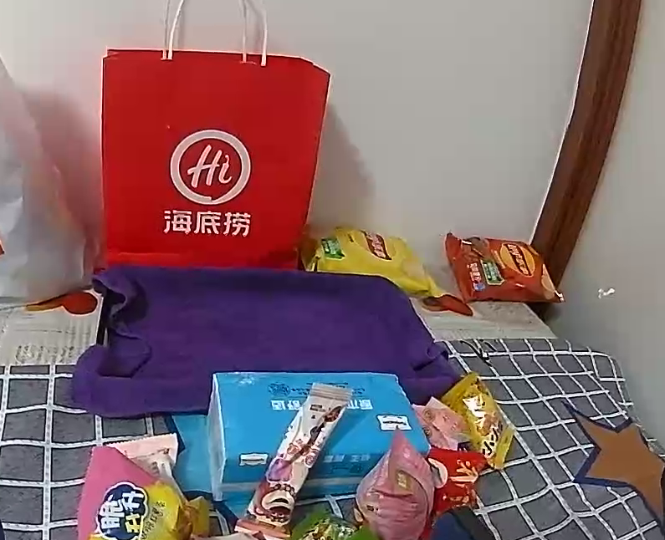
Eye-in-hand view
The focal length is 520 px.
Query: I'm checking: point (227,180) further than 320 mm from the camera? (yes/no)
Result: Yes
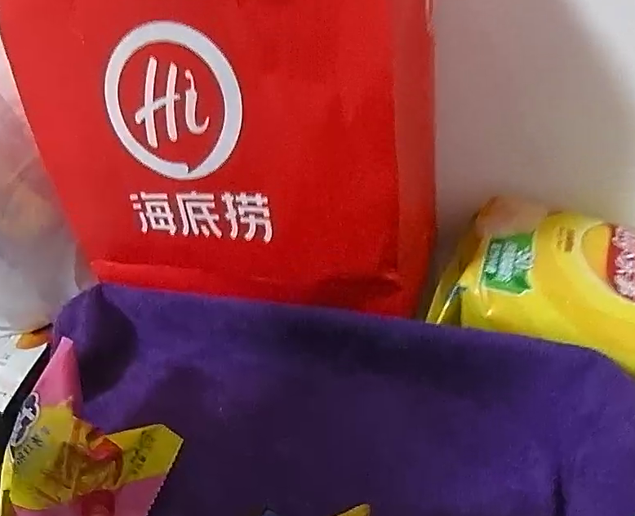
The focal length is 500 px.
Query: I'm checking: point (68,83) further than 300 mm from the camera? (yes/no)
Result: No
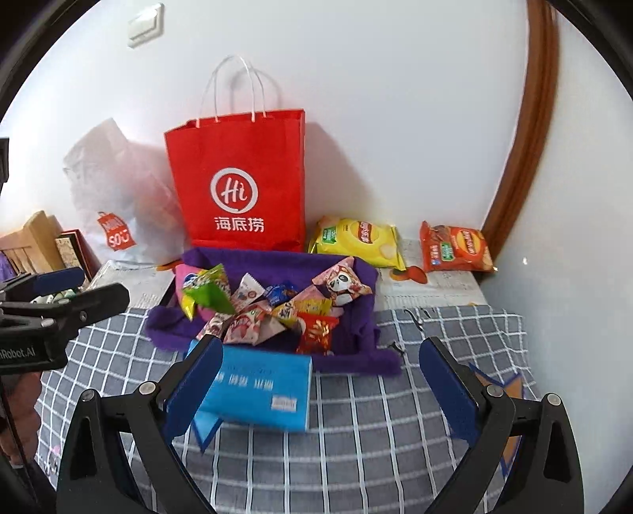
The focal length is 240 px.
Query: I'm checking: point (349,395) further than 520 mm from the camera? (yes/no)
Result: No
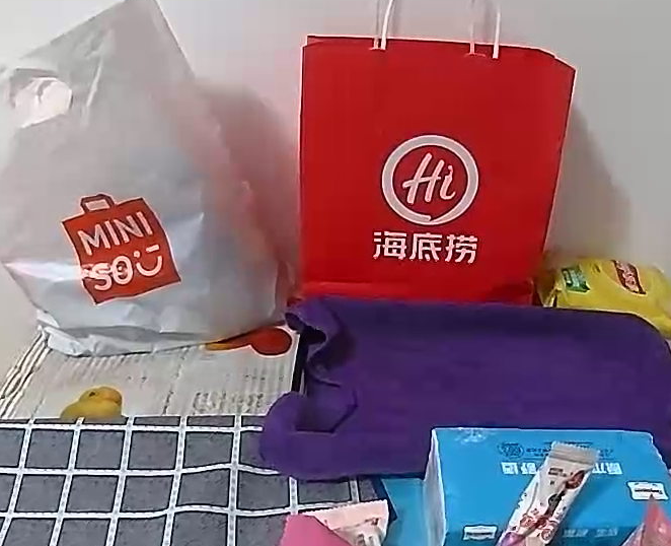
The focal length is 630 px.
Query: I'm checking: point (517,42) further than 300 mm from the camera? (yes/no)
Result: Yes
